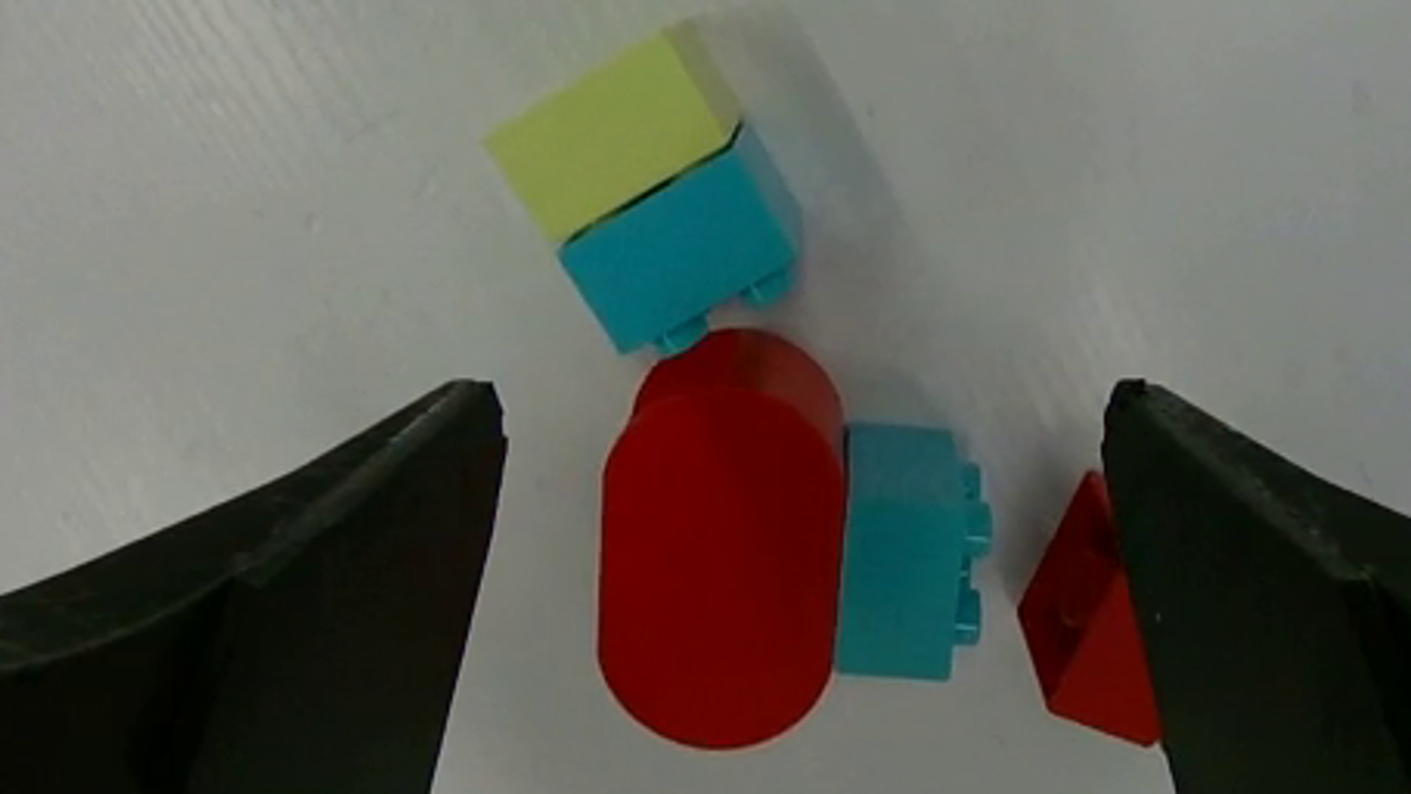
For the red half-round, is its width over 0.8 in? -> yes
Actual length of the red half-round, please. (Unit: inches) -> It comes to about 2.7 in.
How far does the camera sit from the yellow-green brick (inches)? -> The yellow-green brick sits about 7.0 in away.
